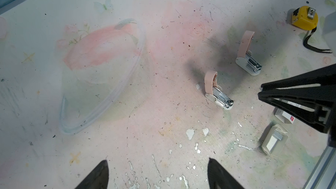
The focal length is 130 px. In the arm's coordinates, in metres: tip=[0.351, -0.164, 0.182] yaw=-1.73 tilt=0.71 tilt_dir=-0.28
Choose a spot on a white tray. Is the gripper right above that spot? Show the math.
White tray: at (269, 147)
Going straight down, the gripper lands at: (147, 138)
Error right in the picture ~ 0.275 m
Error up in the picture ~ -0.020 m
Picture right, in the arm's axes = (cos(yaw), sin(yaw)) = (cos(-1.73), sin(-1.73)) = (-0.159, -0.987)
Picture up, in the arm's axes = (-sin(yaw), cos(yaw)) = (0.987, -0.159)
Move = error right * picture right + error up * picture up = 0.275 * (-0.159, -0.987) + (-0.020) * (0.987, -0.159) = (-0.063, -0.268) m
New position = tip + move = (0.351, -0.164) + (-0.063, -0.268) = (0.288, -0.432) m
Distance to move = sqrt((-0.063)**2 + (-0.268)**2) = 0.275 m
Lined up (within 0.02 m)? 0.275 >= 0.02, so no
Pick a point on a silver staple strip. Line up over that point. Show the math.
Silver staple strip: at (278, 136)
Going straight down, the gripper lands at: (147, 138)
Error right in the picture ~ 0.297 m
Error up in the picture ~ 0.004 m
Picture right, in the arm's axes = (cos(yaw), sin(yaw)) = (cos(-1.73), sin(-1.73)) = (-0.159, -0.987)
Picture up, in the arm's axes = (-sin(yaw), cos(yaw)) = (0.987, -0.159)
Move = error right * picture right + error up * picture up = 0.297 * (-0.159, -0.987) + 0.004 * (0.987, -0.159) = (-0.043, -0.294) m
New position = tip + move = (0.351, -0.164) + (-0.043, -0.294) = (0.308, -0.458) m
Distance to move = sqrt((-0.043)**2 + (-0.294)**2) = 0.297 m
Already lined up (within 0.02 m)? 0.297 >= 0.02, so no
